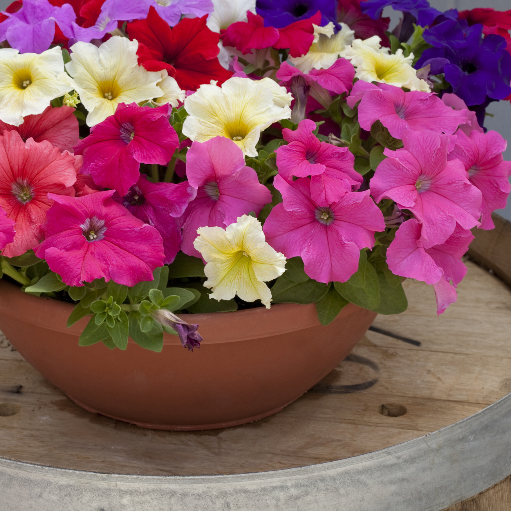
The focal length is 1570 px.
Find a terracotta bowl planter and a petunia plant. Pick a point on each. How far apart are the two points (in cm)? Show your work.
Terracotta bowl planter: at (184, 376), depth ≈ 119.1 cm
Petunia plant: at (199, 146), depth ≈ 111.4 cm
Gap in the image plane ≈ 17.4 cm
Depth gap = 119.1 − 111.4 = 7.7 cm
Distance = √(gap in the image plane² + depth gap²) = √(17.4² + 7.7²) = 19.0 cm
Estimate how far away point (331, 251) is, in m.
1.11
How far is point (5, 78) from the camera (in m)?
1.18
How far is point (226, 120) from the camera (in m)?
1.15
